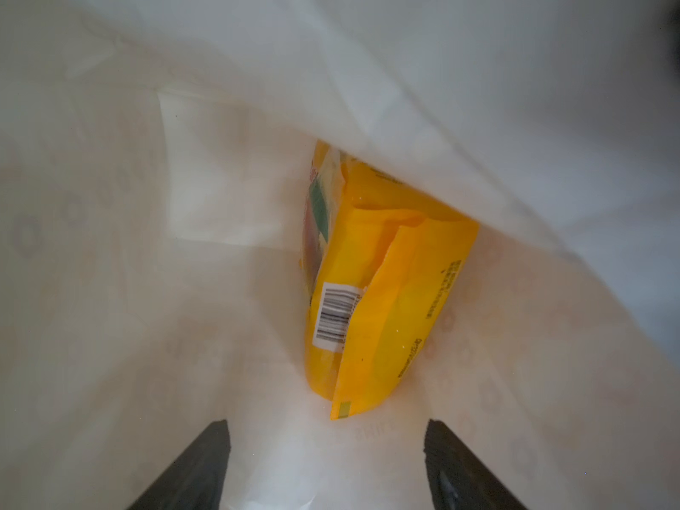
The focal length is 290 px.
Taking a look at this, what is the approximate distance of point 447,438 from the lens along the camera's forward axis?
0.082 metres

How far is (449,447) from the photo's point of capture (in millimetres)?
78

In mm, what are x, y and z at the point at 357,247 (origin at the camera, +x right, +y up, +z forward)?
(7, 2, 126)

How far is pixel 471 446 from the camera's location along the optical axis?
5.97 inches

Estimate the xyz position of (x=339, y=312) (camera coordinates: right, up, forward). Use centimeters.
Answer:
(-0.1, -2.8, 14.5)

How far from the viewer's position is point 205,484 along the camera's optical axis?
0.228 feet

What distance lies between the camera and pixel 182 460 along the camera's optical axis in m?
0.068

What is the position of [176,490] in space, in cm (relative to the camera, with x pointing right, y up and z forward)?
(-3.6, -4.8, 5.8)

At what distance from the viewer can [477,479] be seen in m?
0.066

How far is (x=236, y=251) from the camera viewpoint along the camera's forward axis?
254mm

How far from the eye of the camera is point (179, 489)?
58mm

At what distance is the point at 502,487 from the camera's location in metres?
0.065
